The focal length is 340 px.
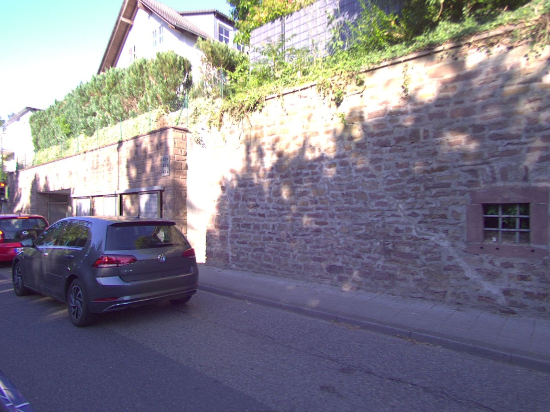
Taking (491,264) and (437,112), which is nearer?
(491,264)

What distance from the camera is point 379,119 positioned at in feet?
18.8

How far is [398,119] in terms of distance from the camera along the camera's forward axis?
5.60 m

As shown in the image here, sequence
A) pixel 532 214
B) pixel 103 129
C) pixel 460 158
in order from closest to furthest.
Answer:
pixel 532 214 < pixel 460 158 < pixel 103 129

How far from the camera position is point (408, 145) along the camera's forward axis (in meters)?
5.51

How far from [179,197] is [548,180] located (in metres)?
8.55

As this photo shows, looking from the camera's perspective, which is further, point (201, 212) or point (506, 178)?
point (201, 212)

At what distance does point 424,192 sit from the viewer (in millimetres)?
5340

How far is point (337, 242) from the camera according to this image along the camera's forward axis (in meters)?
6.39

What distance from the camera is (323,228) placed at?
260 inches

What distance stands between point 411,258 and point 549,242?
173 cm

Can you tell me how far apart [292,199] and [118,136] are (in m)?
10.3

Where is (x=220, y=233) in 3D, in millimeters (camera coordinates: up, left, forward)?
(-663, 1366, 8535)

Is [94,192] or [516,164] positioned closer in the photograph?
[516,164]

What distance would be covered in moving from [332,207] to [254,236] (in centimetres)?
215

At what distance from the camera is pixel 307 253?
22.5ft

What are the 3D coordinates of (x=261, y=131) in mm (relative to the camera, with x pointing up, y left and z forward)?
(1578, 292, 7479)

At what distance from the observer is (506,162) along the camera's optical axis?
4.73m

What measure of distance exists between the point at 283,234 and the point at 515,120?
4286mm

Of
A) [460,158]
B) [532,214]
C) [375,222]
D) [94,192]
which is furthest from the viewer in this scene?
[94,192]

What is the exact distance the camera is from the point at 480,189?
4.89 m

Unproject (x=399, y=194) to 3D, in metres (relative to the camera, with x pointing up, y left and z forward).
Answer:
(0.19, -2.01, 5.61)

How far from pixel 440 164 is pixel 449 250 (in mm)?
1261
